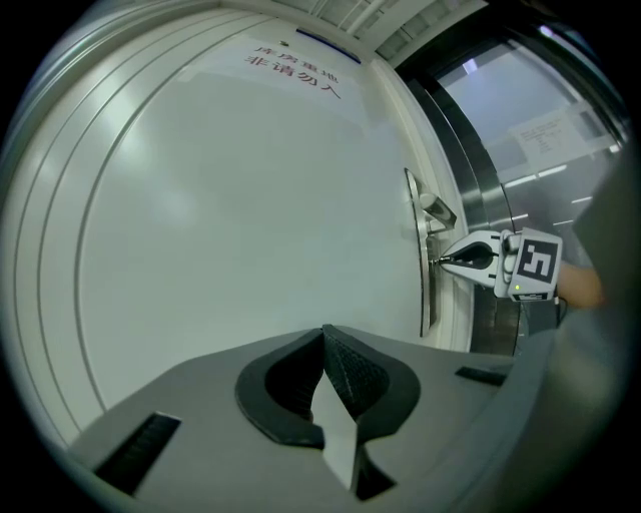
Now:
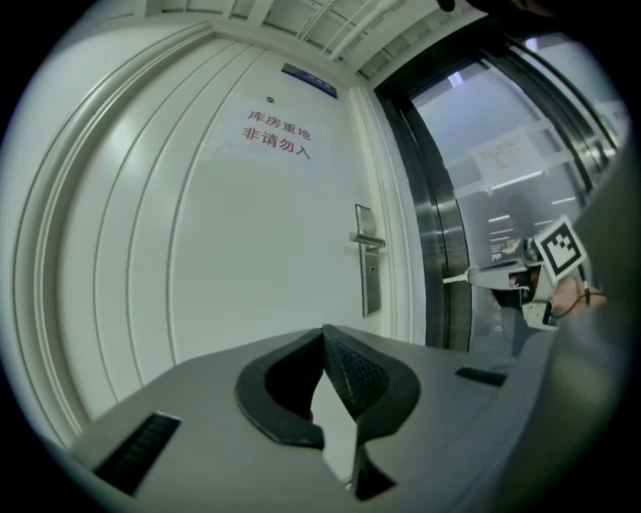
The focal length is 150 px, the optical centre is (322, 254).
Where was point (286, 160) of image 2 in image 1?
[309, 93]
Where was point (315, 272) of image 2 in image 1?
[361, 264]
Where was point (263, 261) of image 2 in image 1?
[252, 232]
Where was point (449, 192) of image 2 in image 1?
[492, 177]
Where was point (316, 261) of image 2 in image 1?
[362, 243]
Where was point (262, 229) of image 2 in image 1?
[257, 169]
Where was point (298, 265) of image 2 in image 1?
[330, 248]
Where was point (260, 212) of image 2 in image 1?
[257, 141]
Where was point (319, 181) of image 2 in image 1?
[357, 126]
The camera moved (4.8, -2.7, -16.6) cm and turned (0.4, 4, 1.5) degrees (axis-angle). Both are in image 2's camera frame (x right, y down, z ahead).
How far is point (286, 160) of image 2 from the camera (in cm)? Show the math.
Same point in image 1: (309, 93)
Lens distortion: too large to triangulate
Estimated depth ≈ 33.6 cm
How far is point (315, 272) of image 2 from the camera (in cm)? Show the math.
Same point in image 1: (361, 264)
Lens distortion: small
Corrected for the turn = (361, 264) rotated by (-0.4, -4, -1.5) degrees = (350, 264)
Disparity in x = 350 − 315 = 35 px
Pixels from centre = 350 − 322 = 28 px
Depth = (focal length × move right − pixels from centre × move ahead) / disparity = (150 × 4.8 − 28 × (-16.6)) / 35 = (720 − (-464.8)) / 35 = 1184.8 / 35 = 33.9 cm
